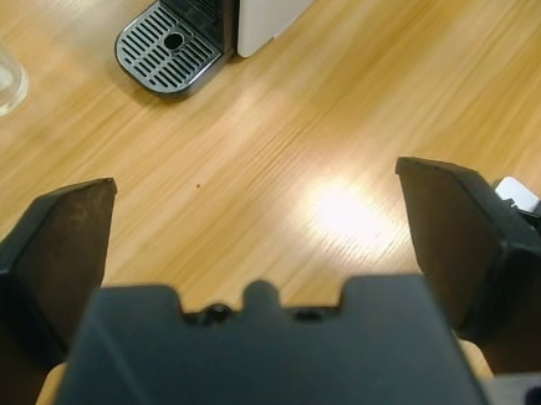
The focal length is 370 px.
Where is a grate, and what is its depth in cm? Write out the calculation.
Location: (164, 55)
Endpoints: (132, 24), (195, 81)
Apparent size = √((195 - 132)² + (81 - 24)²) = 85 px
Real size ≈ 8.1 cm
Depth = focal length × real size / apparent size = 370 × 8.1 / 85 = 35.3 cm
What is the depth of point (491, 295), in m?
0.08
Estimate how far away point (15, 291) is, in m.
0.07
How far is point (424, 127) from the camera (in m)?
0.38
